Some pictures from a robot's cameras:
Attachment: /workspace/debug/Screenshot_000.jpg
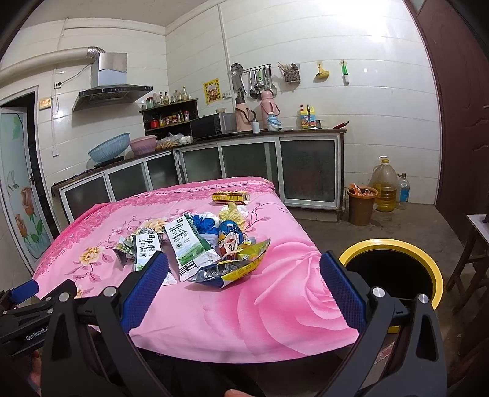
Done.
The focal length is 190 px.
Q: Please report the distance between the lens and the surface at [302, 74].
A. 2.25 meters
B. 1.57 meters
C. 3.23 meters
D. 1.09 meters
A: B
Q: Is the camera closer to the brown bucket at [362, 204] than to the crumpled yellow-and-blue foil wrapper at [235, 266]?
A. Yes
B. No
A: B
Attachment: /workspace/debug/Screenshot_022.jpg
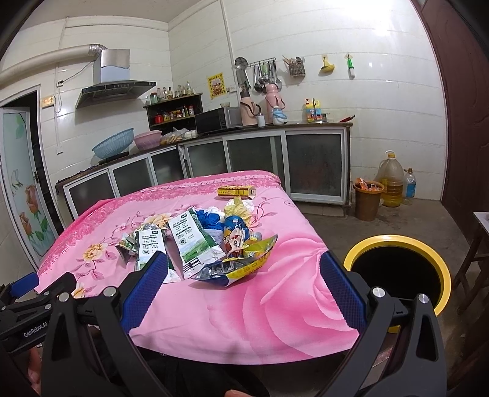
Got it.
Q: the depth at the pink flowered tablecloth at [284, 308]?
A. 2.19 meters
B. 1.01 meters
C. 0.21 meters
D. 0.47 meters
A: C
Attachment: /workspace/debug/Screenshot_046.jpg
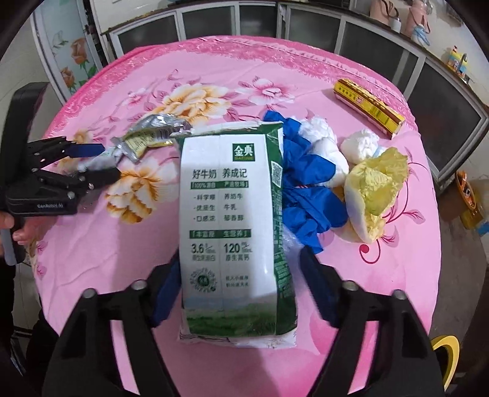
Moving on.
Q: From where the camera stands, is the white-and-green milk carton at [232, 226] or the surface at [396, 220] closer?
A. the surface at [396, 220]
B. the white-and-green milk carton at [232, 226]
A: B
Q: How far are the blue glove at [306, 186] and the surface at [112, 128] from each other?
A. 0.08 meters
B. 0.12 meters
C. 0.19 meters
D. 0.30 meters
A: D
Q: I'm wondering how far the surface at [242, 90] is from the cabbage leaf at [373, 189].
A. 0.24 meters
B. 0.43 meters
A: A
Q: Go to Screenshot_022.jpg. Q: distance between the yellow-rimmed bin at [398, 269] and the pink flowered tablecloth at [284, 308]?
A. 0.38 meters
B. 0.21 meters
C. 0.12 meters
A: A
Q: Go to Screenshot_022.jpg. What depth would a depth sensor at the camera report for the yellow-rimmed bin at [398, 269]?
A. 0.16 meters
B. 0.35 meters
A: B
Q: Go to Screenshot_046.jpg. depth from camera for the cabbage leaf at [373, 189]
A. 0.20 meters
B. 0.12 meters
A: B
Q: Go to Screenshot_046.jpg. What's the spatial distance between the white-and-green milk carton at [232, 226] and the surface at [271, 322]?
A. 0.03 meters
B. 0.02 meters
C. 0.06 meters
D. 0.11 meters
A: C
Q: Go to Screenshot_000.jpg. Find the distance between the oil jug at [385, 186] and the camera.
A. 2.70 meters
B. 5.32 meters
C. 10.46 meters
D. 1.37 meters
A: D
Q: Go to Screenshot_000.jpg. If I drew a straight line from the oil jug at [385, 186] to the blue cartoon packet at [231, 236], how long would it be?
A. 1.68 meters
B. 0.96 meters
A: A
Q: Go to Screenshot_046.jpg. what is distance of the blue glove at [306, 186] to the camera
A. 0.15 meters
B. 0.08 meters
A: A
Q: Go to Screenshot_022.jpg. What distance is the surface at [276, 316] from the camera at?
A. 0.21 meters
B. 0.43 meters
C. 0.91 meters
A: A
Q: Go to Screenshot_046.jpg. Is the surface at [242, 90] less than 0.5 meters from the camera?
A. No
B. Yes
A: B
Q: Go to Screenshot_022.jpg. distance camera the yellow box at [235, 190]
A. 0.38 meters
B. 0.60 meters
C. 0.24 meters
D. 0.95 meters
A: B
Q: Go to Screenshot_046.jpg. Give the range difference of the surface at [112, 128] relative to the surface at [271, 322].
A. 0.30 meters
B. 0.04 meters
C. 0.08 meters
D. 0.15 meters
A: D
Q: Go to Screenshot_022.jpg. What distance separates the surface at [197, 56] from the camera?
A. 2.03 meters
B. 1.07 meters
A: A
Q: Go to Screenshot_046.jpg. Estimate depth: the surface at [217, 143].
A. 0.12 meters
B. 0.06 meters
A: A
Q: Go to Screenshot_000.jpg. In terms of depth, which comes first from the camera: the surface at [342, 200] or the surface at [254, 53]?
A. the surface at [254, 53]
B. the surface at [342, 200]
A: B
